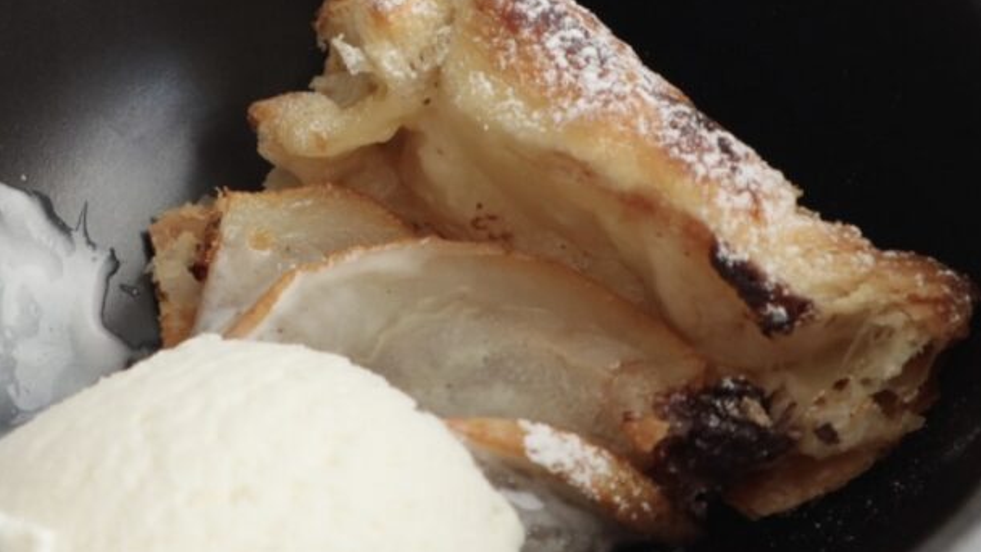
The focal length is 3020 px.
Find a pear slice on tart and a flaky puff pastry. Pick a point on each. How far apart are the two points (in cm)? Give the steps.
Pear slice on tart: pixel (489, 336), depth ≈ 31.7 cm
Flaky puff pastry: pixel (618, 194), depth ≈ 31.6 cm
Gap across the image ≈ 2.0 cm
Depth gap = 31.7 − 31.6 = 0.1 cm
Distance = √(gap across the image² + depth gap²) = √(2.0² + 0.1²) = 2.0 cm
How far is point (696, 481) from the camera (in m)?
0.308
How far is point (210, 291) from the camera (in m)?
0.330
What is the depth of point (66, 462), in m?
0.292
